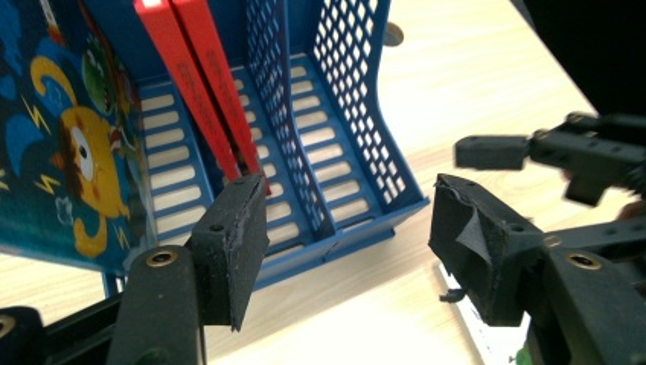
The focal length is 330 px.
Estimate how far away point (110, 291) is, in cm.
22.3
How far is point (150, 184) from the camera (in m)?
0.334
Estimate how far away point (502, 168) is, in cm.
20.5
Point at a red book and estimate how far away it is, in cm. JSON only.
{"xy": [166, 25], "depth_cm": 12.3}
